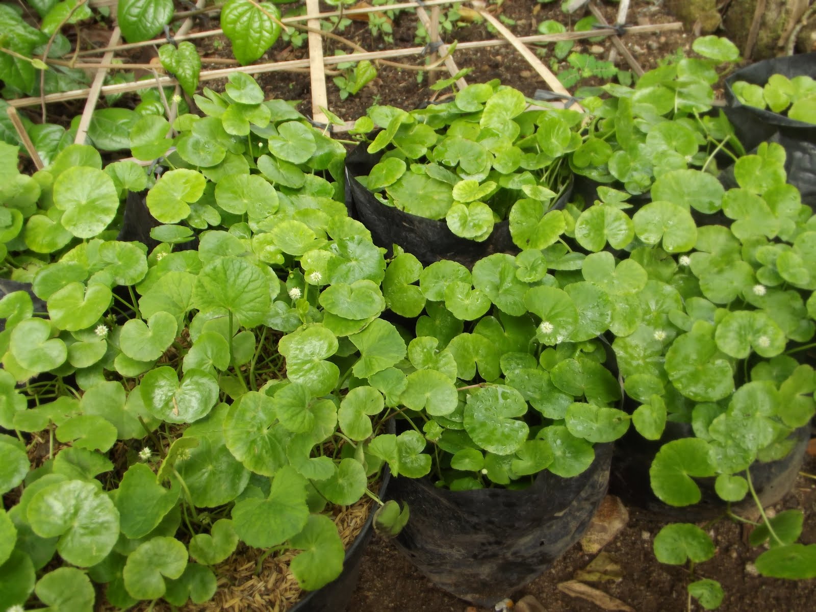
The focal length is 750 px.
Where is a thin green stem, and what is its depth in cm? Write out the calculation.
Location: (761, 508)
Opposite edges: (745, 470), (780, 545)
Apparent size = √((780 - 745)² + (545 - 470)²) = 83 px
Real size ≈ 7.3 cm
Depth = focal length · real size / apparent size = 750 · 7.3 / 83 = 66.0 cm
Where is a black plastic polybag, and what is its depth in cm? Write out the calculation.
Location: (416, 226)
Opposite edges: (346, 194), (514, 254)
Apparent size = √((514 - 346)² + (254 - 194)²) = 178 px
Real size ≈ 19.5 cm
Depth = focal length · real size / apparent size = 750 · 19.5 / 178 = 82.2 cm
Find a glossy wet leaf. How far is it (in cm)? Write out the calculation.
Location: (76, 520)
Opposite edges: (37, 493), (112, 547)
Apparent size = √((112 - 37)² + (547 - 493)²) = 92 px
Real size ≈ 6.9 cm
Depth = focal length · real size / apparent size = 750 · 6.9 / 92 = 56.2 cm
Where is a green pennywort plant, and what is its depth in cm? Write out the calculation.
Location: (476, 161)
Opposite edges: (368, 150), (565, 170)
Apparent size = √((565 - 368)² + (170 - 150)²) = 198 px
Real size ≈ 21.8 cm
Depth = focal length · real size / apparent size = 750 · 21.8 / 198 = 82.6 cm
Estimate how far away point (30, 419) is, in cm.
62.3
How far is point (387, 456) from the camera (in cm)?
62.1
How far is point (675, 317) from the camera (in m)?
0.736
